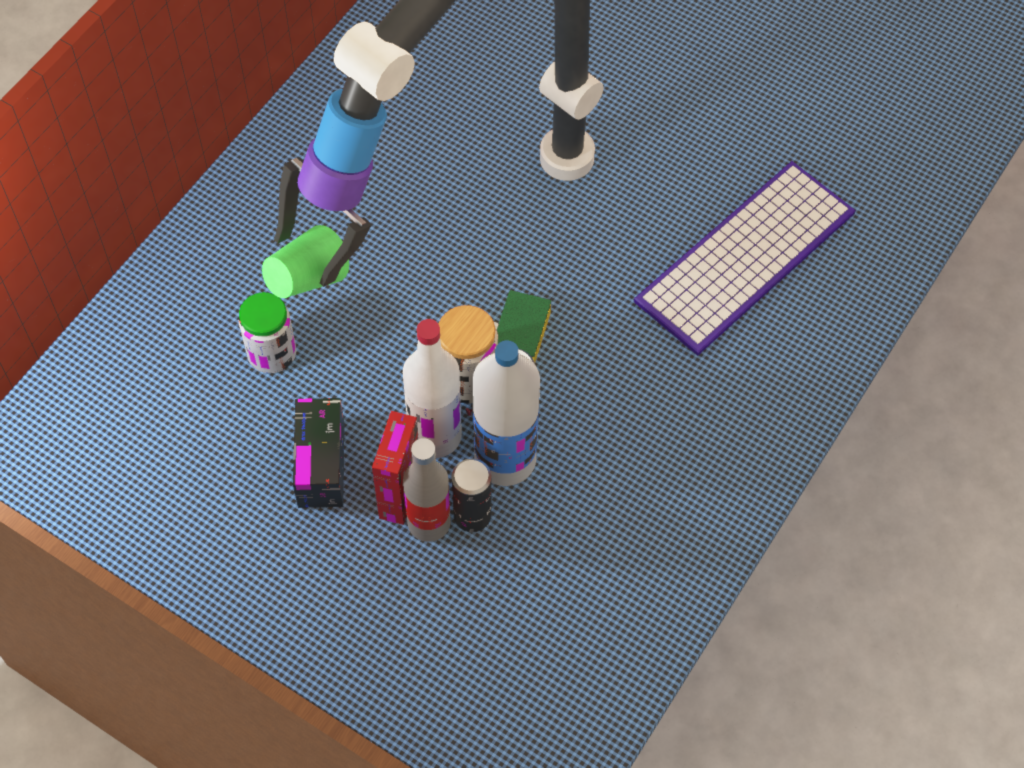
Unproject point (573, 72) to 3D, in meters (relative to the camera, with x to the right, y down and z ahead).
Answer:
(0.088, -0.446, 2.528)

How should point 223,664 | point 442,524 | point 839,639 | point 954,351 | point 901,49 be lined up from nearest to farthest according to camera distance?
point 223,664
point 442,524
point 901,49
point 839,639
point 954,351

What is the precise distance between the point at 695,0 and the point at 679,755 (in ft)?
4.137

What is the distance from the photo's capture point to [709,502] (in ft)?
8.155

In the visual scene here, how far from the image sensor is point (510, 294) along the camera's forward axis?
102.43 inches

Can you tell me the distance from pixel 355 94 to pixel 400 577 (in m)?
0.698

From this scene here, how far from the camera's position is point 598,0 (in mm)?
2914

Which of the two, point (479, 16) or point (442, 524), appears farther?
point (479, 16)

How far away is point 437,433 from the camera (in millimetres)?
2447

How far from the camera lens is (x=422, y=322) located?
227.2 cm

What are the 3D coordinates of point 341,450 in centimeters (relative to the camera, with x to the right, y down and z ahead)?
(-23.8, 9.3, 246.8)

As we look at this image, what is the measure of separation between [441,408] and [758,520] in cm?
47.6

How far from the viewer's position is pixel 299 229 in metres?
2.696

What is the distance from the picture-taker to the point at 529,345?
2.561m

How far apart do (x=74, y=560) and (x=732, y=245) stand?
111.5cm

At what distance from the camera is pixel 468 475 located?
2354mm

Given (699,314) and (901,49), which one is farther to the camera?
(901,49)
